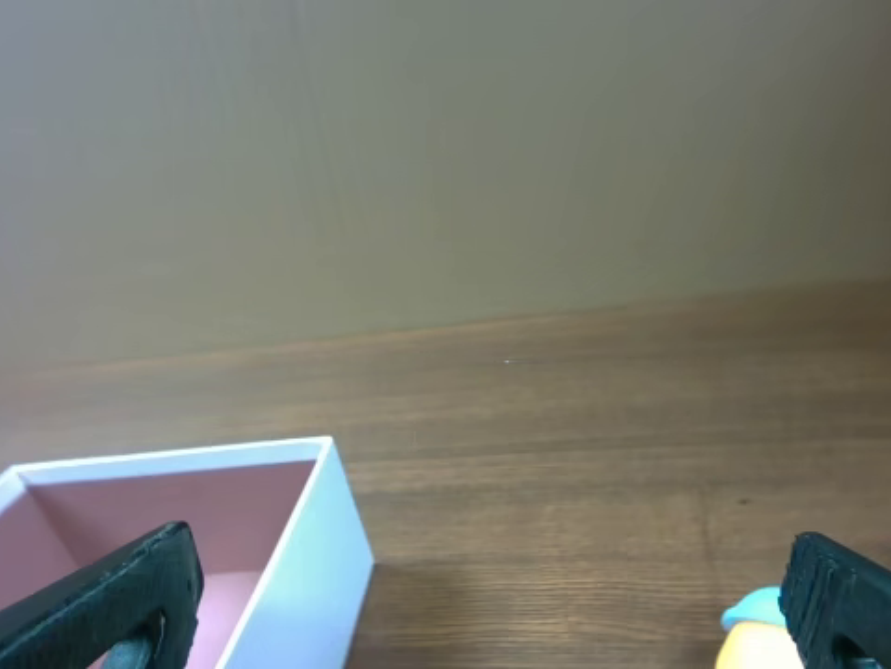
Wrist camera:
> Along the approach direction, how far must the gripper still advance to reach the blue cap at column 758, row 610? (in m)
0.099 m or so.
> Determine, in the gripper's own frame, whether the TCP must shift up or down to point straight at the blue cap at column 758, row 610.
The gripper should go down.
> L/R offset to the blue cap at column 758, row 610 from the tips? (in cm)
10.1 cm to the right, approximately.
